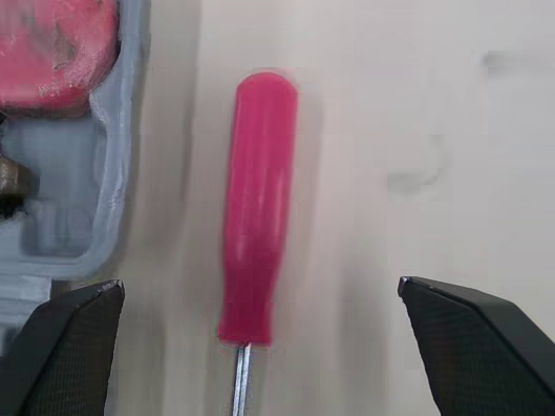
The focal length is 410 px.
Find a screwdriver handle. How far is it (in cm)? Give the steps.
Pixel: (257, 252)
Edges: (244, 343), (269, 71)
Apparent size = sqrt((269 - 244)**2 + (343 - 71)**2) = 273 px
Physical size ~ 8.6 cm
Depth = focal length * physical size / apparent size = 410 * 8.6 / 273 = 12.9 cm
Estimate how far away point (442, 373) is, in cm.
8.5
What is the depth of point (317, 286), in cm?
14.2
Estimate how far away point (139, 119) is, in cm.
14.2
